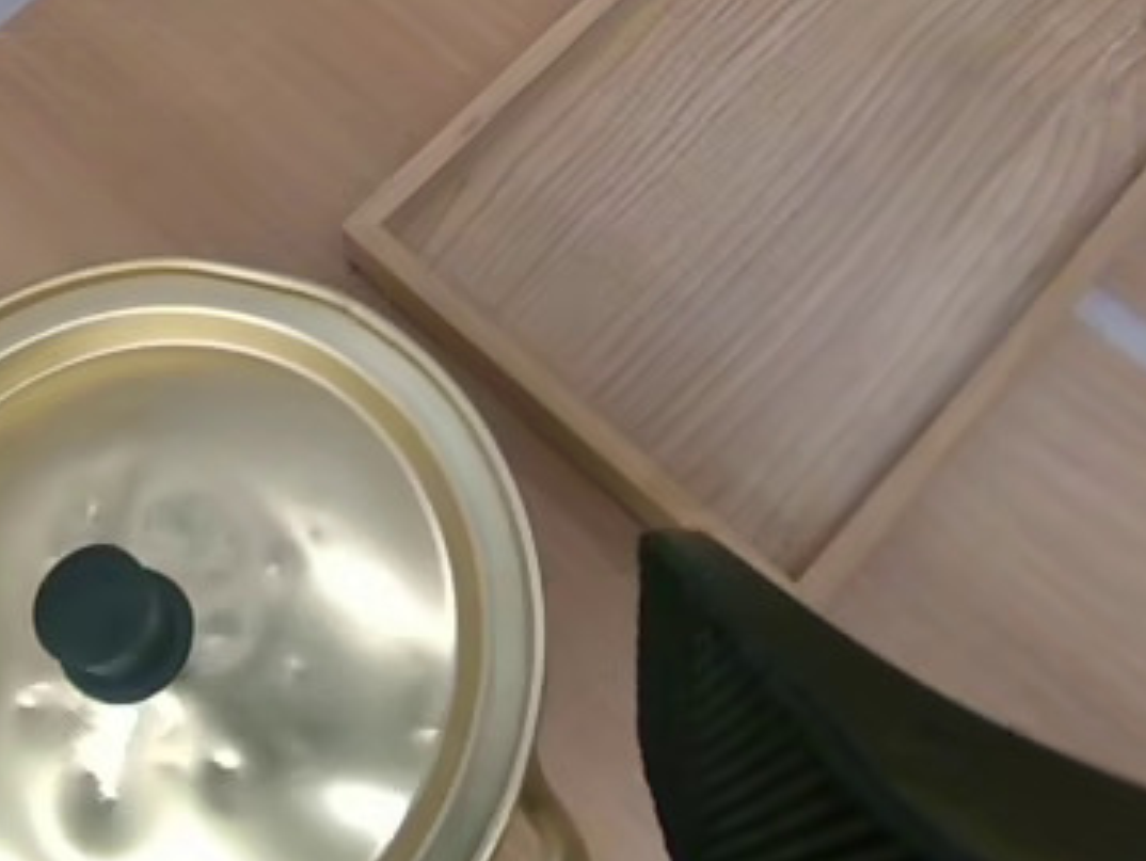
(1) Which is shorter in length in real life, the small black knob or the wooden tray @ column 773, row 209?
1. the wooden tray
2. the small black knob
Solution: 2
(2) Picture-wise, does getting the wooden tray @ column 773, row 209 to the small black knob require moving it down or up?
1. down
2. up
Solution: 1
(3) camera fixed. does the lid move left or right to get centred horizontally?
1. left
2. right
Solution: 2
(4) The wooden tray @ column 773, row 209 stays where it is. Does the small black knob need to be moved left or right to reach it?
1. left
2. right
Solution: 2
